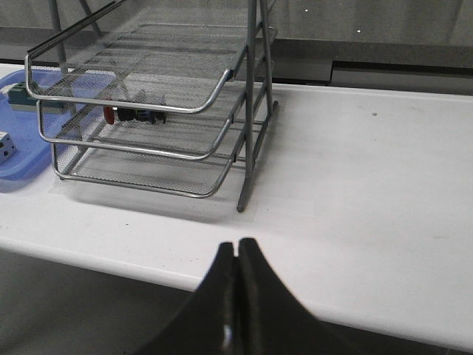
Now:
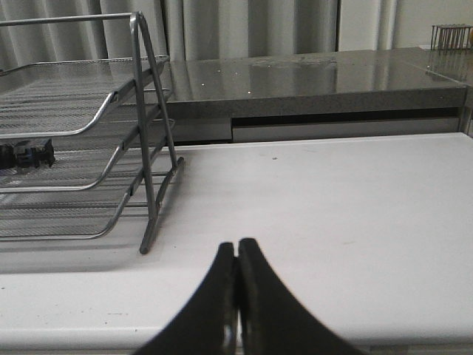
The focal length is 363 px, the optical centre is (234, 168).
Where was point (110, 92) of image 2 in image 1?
[225, 67]
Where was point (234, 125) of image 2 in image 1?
[335, 66]
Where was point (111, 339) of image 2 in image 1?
hidden
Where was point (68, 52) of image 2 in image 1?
out of view
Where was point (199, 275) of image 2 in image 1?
[289, 244]
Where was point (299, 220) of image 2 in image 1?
[392, 200]
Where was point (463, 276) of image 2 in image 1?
out of view
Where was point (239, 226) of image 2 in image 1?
[330, 197]
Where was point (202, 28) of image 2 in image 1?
out of view
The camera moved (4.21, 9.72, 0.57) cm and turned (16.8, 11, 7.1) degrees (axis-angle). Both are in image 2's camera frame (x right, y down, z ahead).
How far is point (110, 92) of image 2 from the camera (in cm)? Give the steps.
Match in image 1: (225, 67)
Lens distortion: small
With the camera's turn undone = (225, 67) rotated by (-16.8, -11, -7.1) degrees = (150, 181)
Shift in y = 181 − 92 = 89 px
Pixels from centre = 181 − 168 = 13 px
Depth = (focal length × move down − pixels from centre × move ahead) ÷ shift = (363 × 9.72 − 13 × 0.57) ÷ 89 = (3528.36 − 7.41) ÷ 89 = 3520.95 ÷ 89 = 39.6 cm
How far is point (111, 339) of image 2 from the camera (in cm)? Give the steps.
Match in image 1: hidden, so can't triangulate
Depth by eye ≈ 33.5 cm
